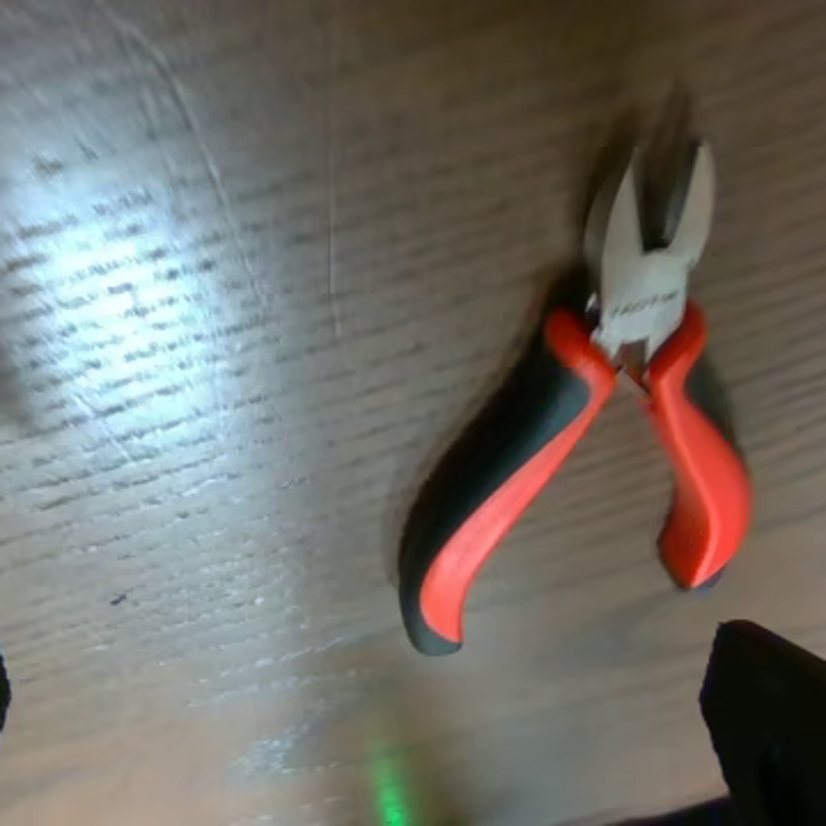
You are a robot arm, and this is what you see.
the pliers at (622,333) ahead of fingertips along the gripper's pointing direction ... 3 centimetres
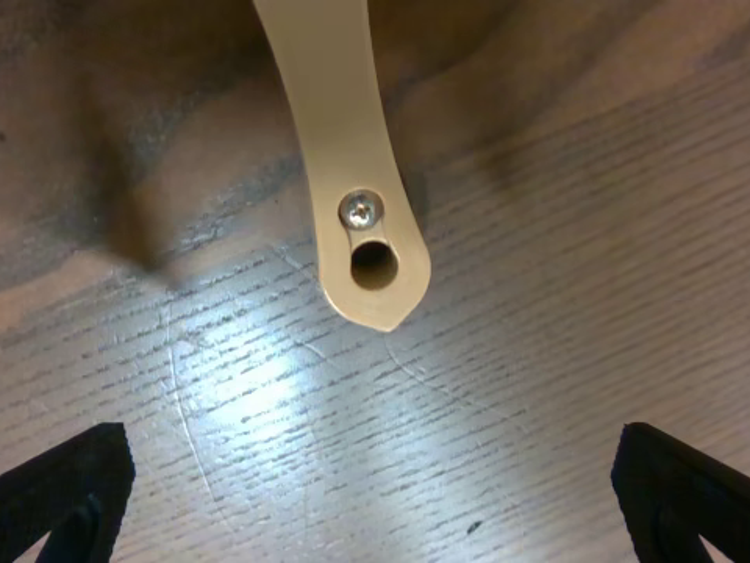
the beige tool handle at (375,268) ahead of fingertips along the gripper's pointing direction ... 3 centimetres
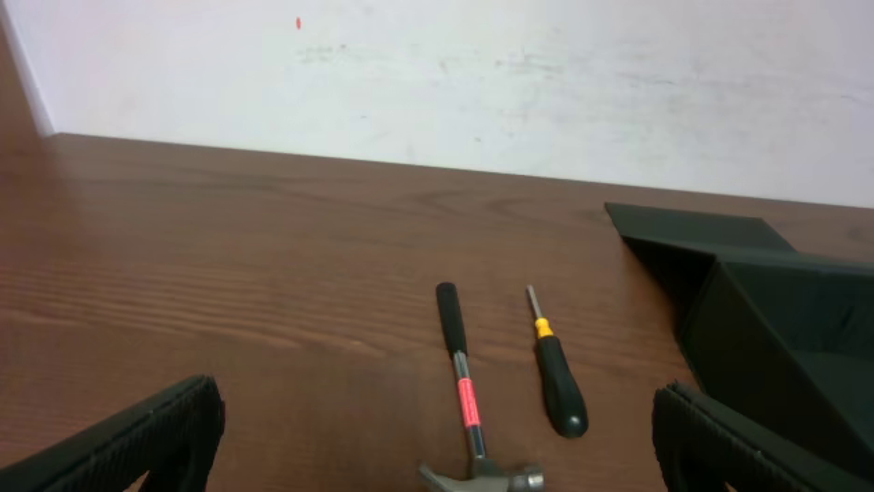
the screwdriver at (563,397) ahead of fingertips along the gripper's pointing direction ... 14 centimetres
